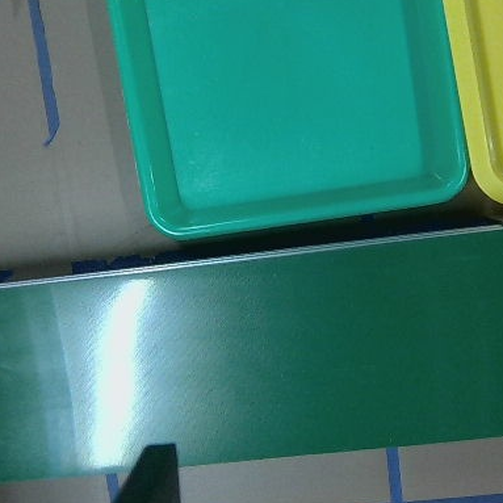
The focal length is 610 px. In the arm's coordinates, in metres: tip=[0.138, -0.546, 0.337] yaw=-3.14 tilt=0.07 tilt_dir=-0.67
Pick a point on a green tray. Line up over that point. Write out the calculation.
Green tray: at (281, 43)
Where the gripper would land: (356, 290)
Error right in the picture ≈ -0.055 m
Error up in the picture ≈ 0.186 m
Picture right, in the arm's axes = (cos(yaw), sin(yaw)) = (cos(-3.14), sin(-3.14)) = (-1.000, -0.002)
Picture up, in the arm's axes = (-sin(yaw), cos(yaw)) = (0.002, -1.000)
Move = error right × picture right + error up × picture up = -0.055 × (-1.000, -0.002) + 0.186 × (0.002, -1.000) = (0.055, -0.186) m
Goal = tip + move = (0.138, -0.546) + (0.055, -0.186) = (0.193, -0.732) m
Length of the move = √(0.055² + (-0.186)²) = 0.194 m
Lined up already (within 0.02 m)? 0.194 ≥ 0.02, so no
